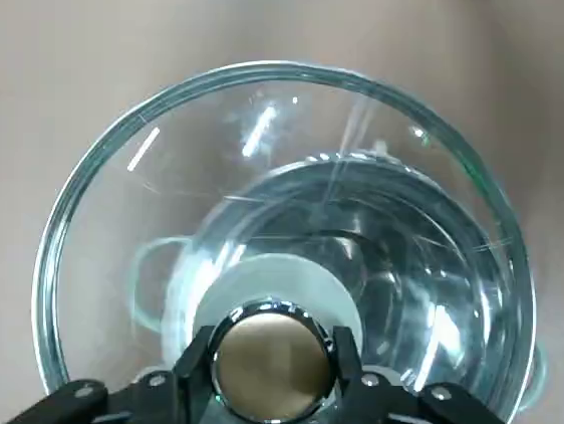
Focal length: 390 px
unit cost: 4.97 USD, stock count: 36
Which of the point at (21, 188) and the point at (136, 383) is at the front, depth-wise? point at (136, 383)
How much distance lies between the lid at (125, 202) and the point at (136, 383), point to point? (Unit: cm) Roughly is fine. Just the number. 29
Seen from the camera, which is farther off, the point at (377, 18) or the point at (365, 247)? point at (377, 18)
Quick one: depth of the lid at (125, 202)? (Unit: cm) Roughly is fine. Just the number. 37
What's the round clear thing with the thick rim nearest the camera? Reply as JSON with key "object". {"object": "glass lid"}
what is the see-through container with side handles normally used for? cooking or holding food
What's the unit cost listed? The unit cost is 4.97 USD.
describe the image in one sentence A wrist or gripper camera looks down at a round clear glass lid held by its knob in black gripper jaws, above a clear glass pot on a plain beige-grey surface.
